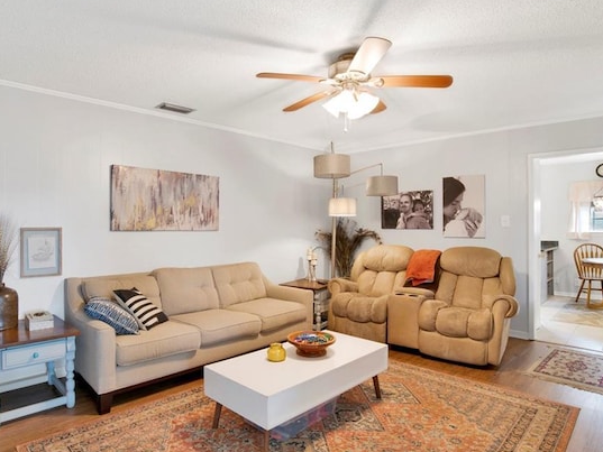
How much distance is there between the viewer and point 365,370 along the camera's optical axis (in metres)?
2.81

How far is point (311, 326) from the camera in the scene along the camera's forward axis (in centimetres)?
438

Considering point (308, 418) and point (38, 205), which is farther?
point (38, 205)

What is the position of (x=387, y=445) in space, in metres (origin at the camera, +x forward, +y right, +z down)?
(2.40, 0.51, 1.30)

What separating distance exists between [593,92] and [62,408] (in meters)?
4.92

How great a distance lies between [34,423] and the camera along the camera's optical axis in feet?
8.38

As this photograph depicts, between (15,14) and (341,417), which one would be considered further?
(341,417)

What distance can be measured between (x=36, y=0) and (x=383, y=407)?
3.23m

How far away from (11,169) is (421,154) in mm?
4514

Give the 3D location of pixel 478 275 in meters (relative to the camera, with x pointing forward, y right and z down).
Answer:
(4.34, 1.85, 0.52)

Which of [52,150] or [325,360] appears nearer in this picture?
[325,360]

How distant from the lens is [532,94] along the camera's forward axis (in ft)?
11.9

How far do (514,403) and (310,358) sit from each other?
1.55m

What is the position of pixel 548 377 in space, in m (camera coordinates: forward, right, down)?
(3.53, 2.08, 1.28)

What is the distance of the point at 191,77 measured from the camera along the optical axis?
3.09m

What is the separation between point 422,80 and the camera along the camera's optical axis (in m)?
2.39

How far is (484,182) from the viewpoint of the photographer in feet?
16.1

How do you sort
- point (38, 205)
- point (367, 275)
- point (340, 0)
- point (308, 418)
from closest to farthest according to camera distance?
1. point (340, 0)
2. point (308, 418)
3. point (38, 205)
4. point (367, 275)

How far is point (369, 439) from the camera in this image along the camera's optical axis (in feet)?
8.09

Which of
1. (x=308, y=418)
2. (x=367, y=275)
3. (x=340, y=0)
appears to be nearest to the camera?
(x=340, y=0)

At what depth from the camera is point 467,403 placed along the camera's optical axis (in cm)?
299

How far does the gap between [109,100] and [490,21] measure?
3051 millimetres

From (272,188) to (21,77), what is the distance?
9.57ft
